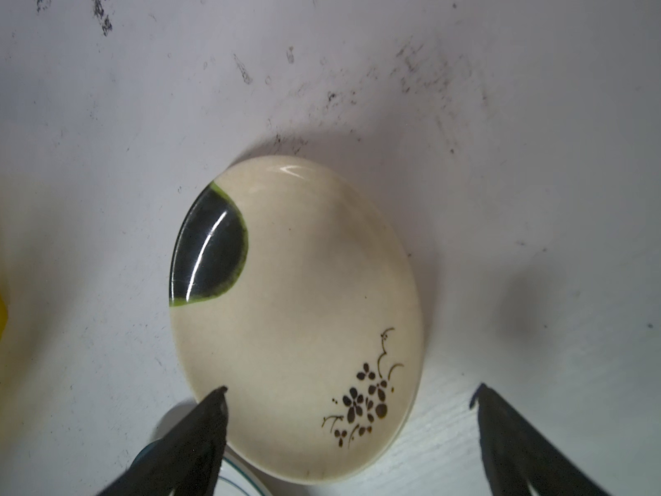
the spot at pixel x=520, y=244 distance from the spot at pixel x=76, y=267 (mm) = 338
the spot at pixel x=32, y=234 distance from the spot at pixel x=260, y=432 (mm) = 310
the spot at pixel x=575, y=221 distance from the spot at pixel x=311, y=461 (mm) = 157
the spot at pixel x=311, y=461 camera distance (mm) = 145
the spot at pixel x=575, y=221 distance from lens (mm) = 94
